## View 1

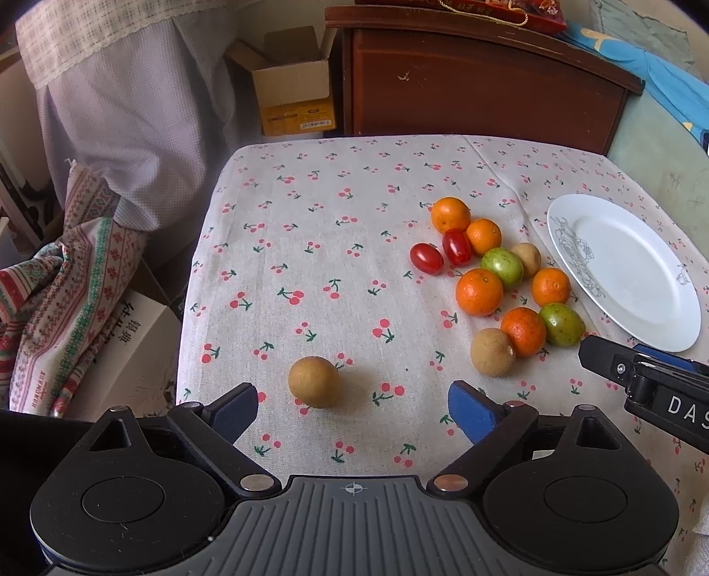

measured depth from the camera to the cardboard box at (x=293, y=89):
44.1 cm
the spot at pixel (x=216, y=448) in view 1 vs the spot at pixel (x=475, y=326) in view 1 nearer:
The spot at pixel (x=216, y=448) in view 1
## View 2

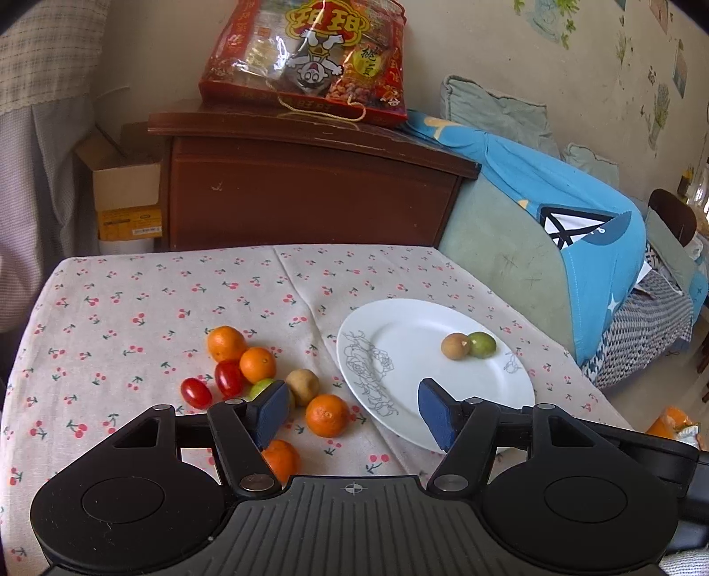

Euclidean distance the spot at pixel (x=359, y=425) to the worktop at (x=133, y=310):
23.5 cm
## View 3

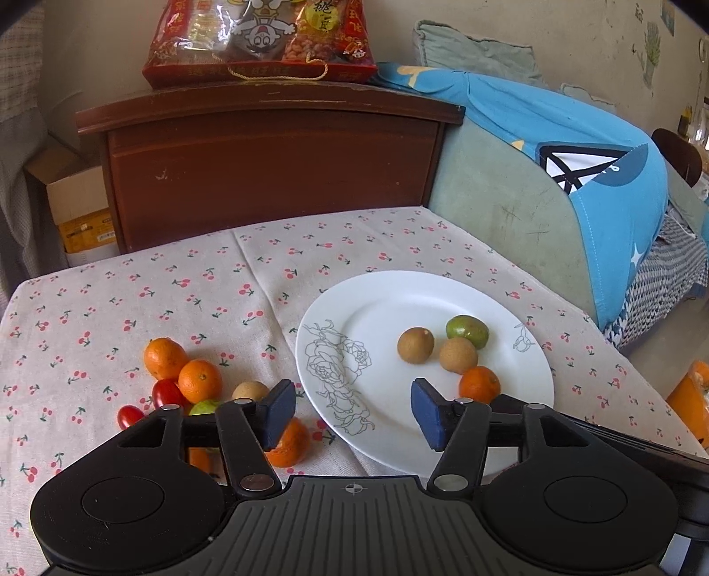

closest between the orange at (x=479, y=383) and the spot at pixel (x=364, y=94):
The orange at (x=479, y=383)
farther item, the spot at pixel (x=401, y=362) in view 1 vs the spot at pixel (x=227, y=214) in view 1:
The spot at pixel (x=227, y=214) in view 1
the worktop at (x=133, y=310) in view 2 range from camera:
26.8 cm
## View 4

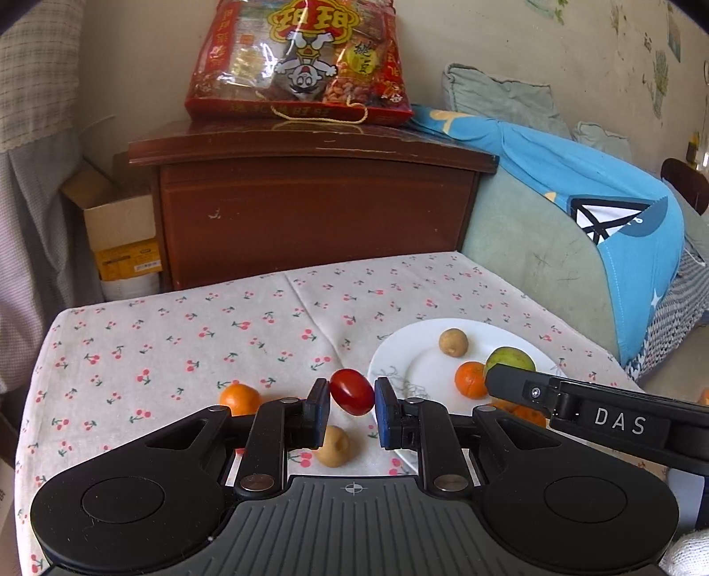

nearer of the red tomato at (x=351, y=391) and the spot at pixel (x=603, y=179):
The red tomato at (x=351, y=391)
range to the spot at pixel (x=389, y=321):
34.3 cm
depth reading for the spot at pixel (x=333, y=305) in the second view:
35.4 cm
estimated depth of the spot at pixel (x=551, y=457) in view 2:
6.2 cm
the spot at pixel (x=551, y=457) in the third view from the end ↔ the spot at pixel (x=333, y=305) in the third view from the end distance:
30.3 cm
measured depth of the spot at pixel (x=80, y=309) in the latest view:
27.8 cm
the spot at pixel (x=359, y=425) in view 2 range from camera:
23.8 cm
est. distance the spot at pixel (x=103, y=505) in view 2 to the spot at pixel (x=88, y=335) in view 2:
26.2 cm
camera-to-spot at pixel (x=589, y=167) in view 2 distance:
86.6 cm
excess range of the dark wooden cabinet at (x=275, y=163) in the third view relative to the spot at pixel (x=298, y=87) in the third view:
6.1 cm
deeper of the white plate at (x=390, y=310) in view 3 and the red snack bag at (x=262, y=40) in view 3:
The red snack bag
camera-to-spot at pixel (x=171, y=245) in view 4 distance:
34.6 cm
